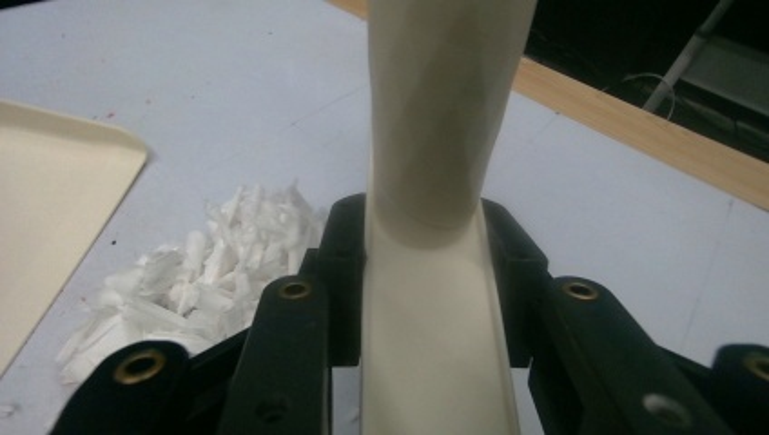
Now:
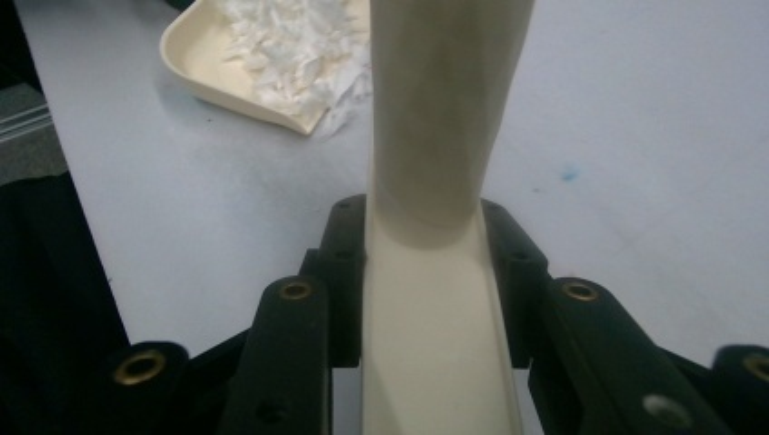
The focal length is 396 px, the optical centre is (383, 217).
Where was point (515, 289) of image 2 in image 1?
on the gripper
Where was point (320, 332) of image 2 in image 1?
on the gripper
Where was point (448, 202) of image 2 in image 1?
moved
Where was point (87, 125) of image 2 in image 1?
out of view
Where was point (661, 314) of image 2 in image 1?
out of view
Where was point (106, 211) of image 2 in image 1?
out of view
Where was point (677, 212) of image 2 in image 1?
out of view
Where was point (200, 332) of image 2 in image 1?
out of view
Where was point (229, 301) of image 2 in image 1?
out of view
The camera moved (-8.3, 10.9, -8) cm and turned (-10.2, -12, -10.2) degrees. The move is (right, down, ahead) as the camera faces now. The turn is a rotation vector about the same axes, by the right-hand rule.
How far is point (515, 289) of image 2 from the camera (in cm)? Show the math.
Match in image 1: it moves with the camera, so can't triangulate
Depth by eye ≈ 7.9 cm
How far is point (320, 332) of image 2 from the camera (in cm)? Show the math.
Match in image 1: it moves with the camera, so can't triangulate
Depth by eye ≈ 6.1 cm
